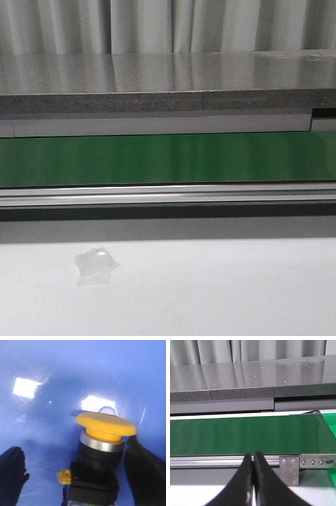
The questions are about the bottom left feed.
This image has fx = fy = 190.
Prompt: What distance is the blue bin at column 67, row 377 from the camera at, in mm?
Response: It's about 134 mm away.

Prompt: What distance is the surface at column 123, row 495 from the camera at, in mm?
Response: It's about 149 mm away.

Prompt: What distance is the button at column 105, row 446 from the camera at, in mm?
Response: It's about 112 mm away.

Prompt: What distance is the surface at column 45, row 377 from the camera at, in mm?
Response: It's about 133 mm away.

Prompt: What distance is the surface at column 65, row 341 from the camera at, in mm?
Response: It's about 130 mm away.

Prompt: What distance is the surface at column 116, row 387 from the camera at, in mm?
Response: It's about 136 mm away.

